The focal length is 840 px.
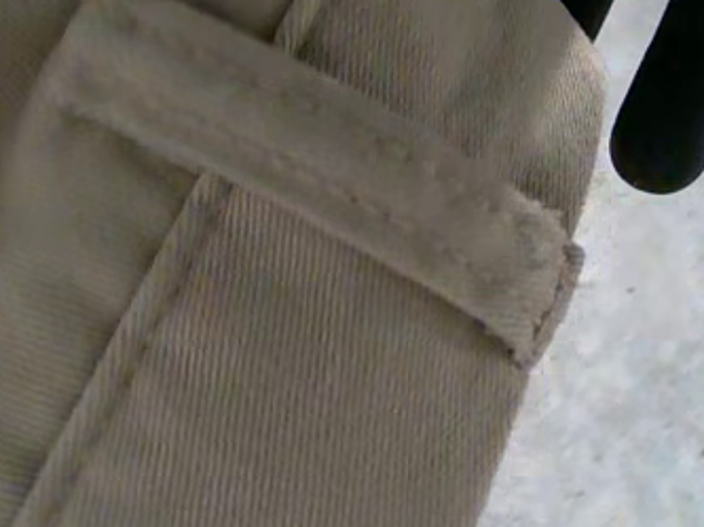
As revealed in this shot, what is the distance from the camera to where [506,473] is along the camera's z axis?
607mm

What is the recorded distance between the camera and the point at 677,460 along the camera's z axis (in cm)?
64.9

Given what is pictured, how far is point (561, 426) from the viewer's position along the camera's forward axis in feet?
2.091

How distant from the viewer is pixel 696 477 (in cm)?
64.6

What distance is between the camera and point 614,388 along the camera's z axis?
2.200ft

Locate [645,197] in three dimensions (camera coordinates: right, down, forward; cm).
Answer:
(29.1, -6.4, 80.8)

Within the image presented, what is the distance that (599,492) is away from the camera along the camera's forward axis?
61.6 centimetres

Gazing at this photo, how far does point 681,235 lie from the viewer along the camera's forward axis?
793 millimetres

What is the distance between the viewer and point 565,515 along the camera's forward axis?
0.600 meters

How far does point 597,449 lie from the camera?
0.635 meters
